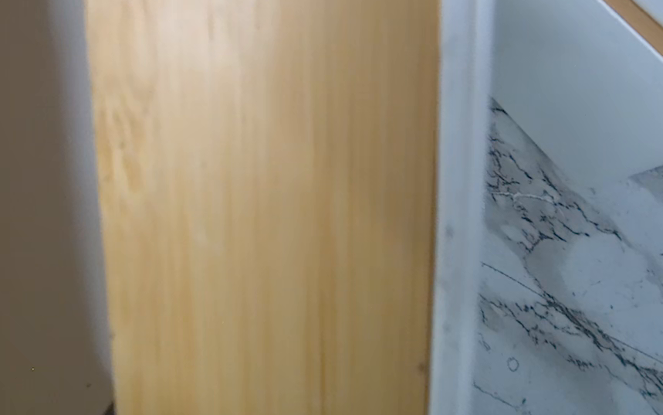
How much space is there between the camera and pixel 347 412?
0.070 m

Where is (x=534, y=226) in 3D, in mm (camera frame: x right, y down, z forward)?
(103, 6, 282)

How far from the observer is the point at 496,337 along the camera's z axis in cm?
26.8

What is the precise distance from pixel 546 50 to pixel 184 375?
226mm

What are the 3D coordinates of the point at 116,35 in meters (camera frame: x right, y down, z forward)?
(-0.026, -0.019, 0.057)

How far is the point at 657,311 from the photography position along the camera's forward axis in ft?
0.931

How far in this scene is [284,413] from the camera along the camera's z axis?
7.0cm

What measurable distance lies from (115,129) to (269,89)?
19 millimetres

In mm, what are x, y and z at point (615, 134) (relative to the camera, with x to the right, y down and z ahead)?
(128, -33, 245)

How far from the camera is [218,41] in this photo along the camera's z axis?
58 mm

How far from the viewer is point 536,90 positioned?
10.42 inches

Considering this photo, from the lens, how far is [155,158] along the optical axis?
2.40 inches

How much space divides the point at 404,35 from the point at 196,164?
0.093 ft

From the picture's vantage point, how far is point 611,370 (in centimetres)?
27.4

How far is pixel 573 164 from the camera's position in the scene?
0.924 feet

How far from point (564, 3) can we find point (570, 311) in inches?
5.55

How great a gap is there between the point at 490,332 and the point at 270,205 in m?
0.227

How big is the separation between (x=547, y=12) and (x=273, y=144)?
8.11 inches
